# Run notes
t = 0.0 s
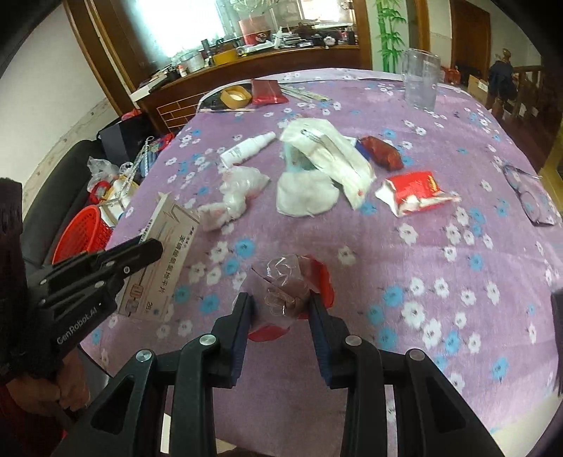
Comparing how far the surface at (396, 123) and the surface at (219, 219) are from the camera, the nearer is the surface at (219, 219).
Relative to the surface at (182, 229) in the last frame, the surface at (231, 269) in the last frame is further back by 50 mm.
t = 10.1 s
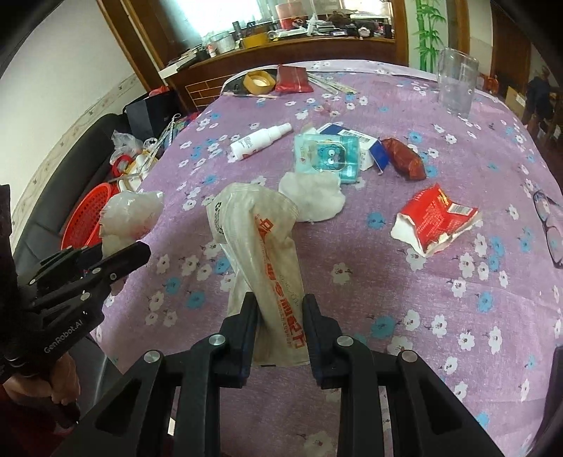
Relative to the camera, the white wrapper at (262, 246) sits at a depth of 108 mm.
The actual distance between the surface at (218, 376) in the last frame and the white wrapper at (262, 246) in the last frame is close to 65 mm.
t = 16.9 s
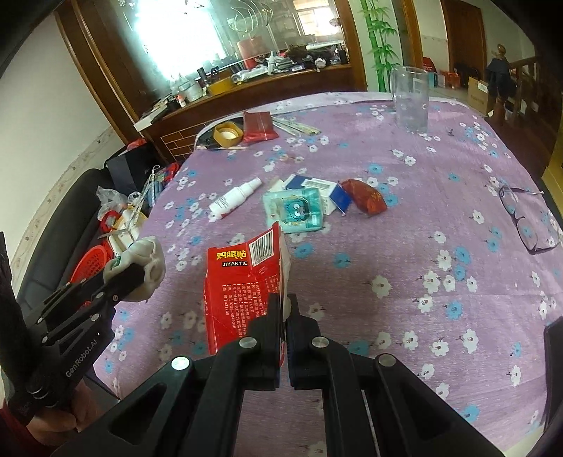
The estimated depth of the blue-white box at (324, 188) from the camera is 289 mm.
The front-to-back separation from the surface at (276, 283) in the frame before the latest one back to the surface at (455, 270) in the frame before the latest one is 53 mm.
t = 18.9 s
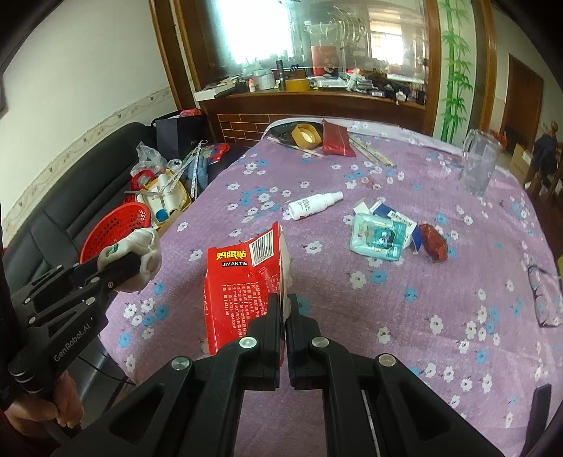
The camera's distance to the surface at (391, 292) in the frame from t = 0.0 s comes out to 182 mm.
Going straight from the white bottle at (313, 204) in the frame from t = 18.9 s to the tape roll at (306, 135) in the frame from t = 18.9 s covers 264 mm.
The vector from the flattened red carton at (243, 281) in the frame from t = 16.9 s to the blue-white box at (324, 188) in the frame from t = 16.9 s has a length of 198 mm.
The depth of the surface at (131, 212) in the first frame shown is 333 mm.
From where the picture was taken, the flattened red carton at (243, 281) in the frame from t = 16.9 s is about 144 mm away.
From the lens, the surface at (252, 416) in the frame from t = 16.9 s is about 171 mm away.
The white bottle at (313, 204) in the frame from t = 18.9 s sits 347 mm from the camera.
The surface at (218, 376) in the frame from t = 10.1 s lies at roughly 63 mm from the camera.
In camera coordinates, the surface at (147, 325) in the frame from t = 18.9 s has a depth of 257 mm.
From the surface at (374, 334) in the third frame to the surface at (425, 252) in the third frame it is 122 mm.
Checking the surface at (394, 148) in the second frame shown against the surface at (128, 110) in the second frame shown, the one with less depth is the surface at (394, 148) in the second frame shown.
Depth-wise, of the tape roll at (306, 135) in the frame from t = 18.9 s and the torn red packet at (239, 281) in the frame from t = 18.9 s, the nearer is the torn red packet.
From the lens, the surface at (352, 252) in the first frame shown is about 213 mm away.
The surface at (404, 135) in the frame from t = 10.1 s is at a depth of 268 mm.
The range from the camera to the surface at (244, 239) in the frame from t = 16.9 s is 320 mm.
